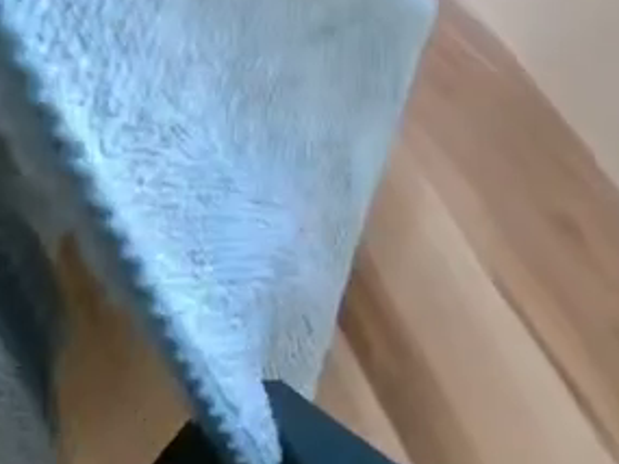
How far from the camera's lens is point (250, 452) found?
0.08 meters

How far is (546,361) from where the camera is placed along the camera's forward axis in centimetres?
20.2

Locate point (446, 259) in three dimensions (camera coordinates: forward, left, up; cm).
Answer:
(21.8, -3.9, -0.8)

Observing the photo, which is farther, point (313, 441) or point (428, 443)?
point (428, 443)

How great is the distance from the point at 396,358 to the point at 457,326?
20mm

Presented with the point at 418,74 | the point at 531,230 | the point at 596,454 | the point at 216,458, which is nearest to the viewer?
the point at 216,458

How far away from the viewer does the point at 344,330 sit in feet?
0.69

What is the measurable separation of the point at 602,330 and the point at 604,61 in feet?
0.30

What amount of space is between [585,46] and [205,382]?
0.703ft

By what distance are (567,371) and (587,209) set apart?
51mm

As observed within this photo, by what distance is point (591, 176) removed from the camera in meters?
0.23

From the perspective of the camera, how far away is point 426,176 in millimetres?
232

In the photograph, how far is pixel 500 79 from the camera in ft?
0.81

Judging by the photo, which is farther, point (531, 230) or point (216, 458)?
point (531, 230)

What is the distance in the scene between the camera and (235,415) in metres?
0.08

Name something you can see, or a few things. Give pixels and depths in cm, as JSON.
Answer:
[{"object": "grey towel", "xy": [231, 402], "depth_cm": 7.7}]

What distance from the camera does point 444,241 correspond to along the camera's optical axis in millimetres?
221

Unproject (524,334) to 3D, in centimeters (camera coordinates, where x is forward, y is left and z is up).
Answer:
(20.6, -5.8, -2.9)
